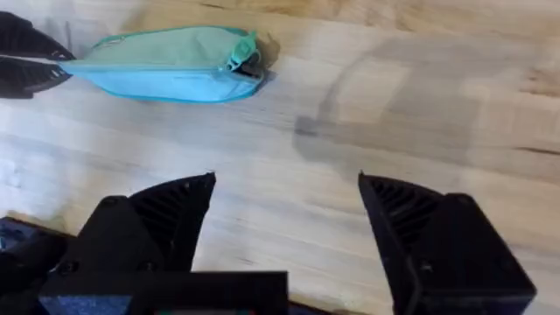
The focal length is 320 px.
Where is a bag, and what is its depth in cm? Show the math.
Location: (167, 65)
Edge pixels: (59, 64), (263, 64)
Size in the image = 263 - 59 = 204 px
Real size ≈ 22.0 cm
Depth = focal length * real size / size in the image = 320 * 22.0 / 204 = 34.5 cm
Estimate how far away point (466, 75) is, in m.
0.343
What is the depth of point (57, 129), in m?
0.486
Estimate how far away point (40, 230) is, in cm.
53.2
